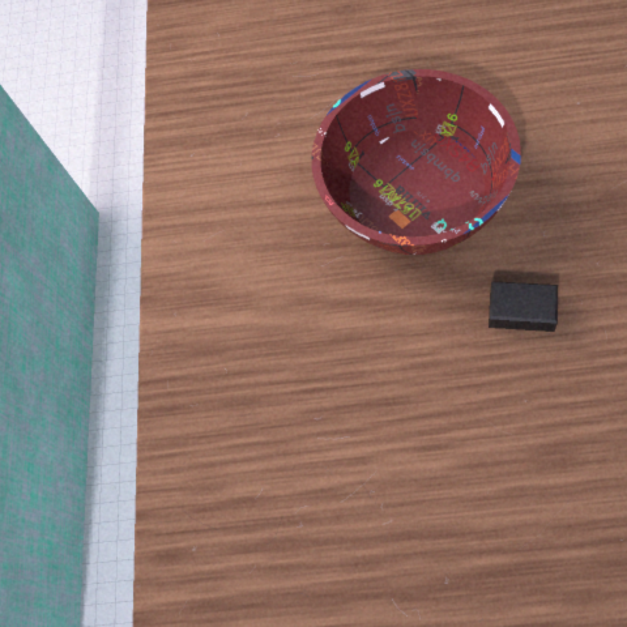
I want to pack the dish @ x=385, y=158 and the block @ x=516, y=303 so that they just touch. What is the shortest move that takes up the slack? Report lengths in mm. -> 26
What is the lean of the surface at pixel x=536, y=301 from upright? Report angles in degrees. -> 90
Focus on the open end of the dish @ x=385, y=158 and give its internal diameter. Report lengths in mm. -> 100
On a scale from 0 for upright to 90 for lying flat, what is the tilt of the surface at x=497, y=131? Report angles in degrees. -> 15
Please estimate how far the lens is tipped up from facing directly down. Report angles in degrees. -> 25
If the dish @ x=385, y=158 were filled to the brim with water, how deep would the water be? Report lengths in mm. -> 34
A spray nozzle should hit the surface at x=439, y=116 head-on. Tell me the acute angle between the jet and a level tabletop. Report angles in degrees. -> 24
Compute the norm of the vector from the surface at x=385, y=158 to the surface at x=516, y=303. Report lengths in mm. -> 119
